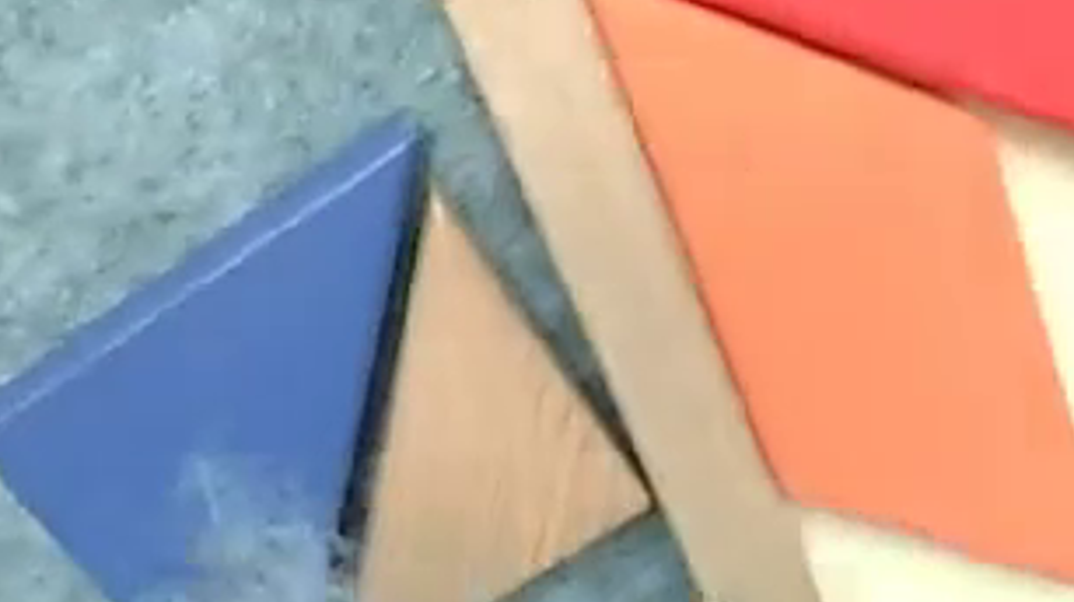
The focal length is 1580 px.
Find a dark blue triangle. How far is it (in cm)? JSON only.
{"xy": [232, 365], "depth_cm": 13.5}
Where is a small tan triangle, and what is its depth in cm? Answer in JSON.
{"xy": [498, 484], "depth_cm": 14.0}
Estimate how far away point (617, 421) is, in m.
0.145
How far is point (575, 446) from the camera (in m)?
0.138
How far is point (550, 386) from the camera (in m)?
0.136
